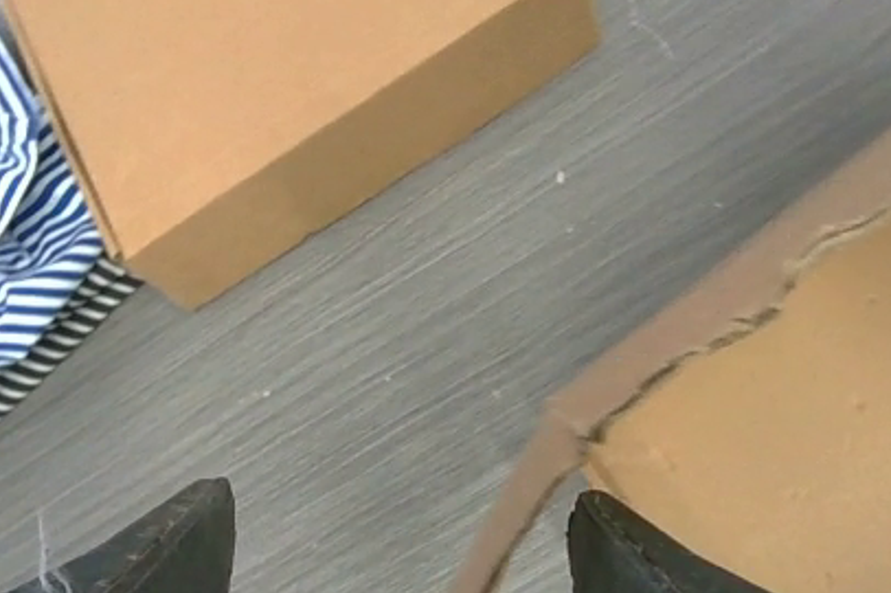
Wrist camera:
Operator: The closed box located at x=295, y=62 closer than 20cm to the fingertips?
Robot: no
